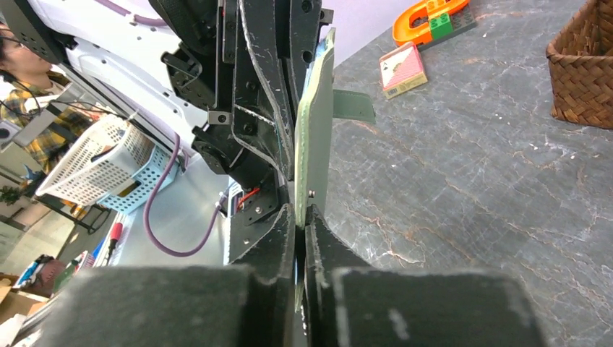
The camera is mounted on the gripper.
For the surface at 374,150 versus the surface at 134,45, the deeper object is the surface at 374,150.
From the viewpoint of this photo, the surface at 80,230 is 3803 millimetres away.
In camera coordinates, the surface at 555,176 has a depth of 282 millimetres.
